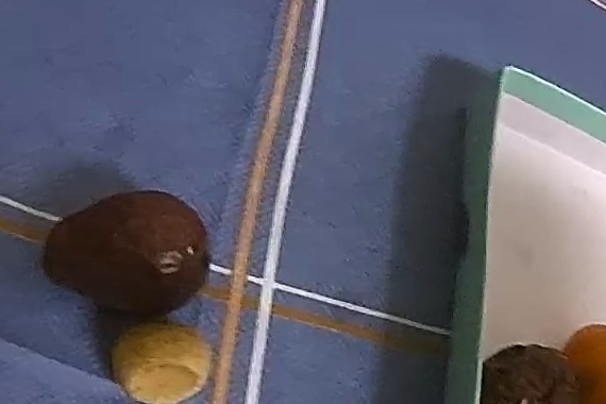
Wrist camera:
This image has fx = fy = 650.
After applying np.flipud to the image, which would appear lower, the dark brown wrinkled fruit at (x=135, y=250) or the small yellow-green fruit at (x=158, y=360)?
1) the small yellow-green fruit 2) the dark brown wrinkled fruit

2) the dark brown wrinkled fruit

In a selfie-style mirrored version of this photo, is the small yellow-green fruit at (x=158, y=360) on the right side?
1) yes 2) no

1) yes

